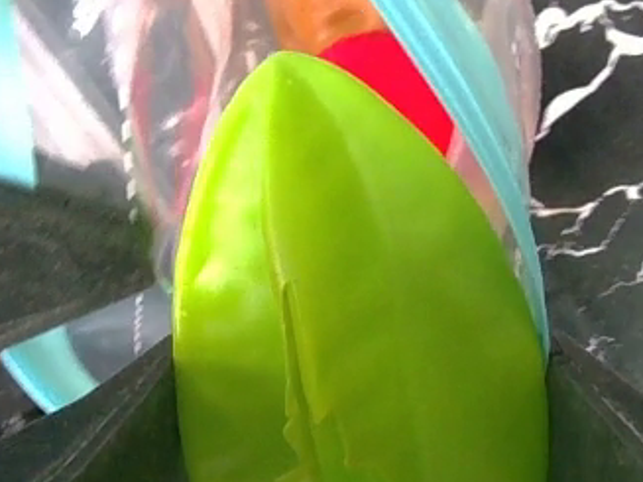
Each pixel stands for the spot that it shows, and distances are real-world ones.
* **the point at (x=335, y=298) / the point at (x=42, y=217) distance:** 0.046 meters
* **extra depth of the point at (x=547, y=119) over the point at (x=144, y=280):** 0.174 meters
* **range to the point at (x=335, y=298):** 0.115 meters
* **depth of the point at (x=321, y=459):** 0.119 meters
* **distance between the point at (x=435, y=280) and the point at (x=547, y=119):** 0.217 meters
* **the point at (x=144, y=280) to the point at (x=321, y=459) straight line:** 0.045 meters
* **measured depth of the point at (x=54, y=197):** 0.131 meters
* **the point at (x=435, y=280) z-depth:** 0.118 meters
